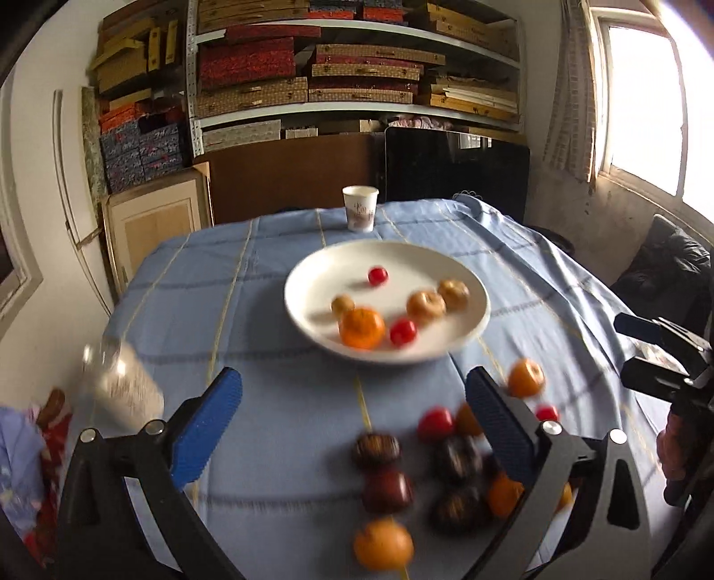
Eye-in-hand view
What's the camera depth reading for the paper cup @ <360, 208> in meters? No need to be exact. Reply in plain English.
Looks like 0.52 meters.

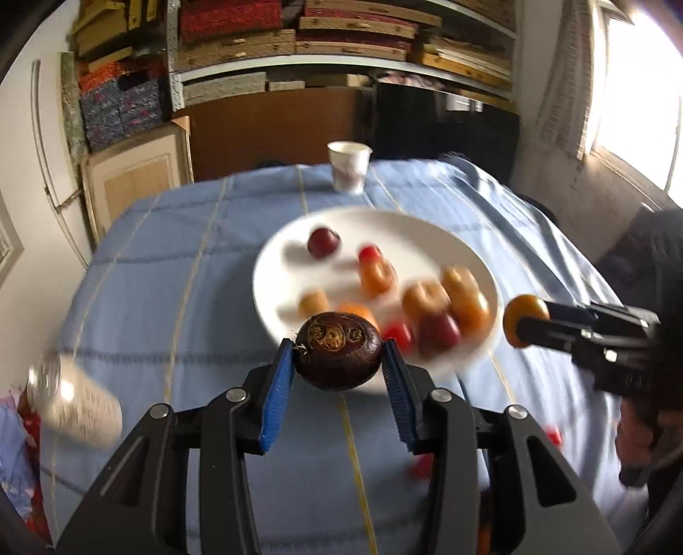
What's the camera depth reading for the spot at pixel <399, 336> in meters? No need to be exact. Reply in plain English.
Looks like 0.21 meters.

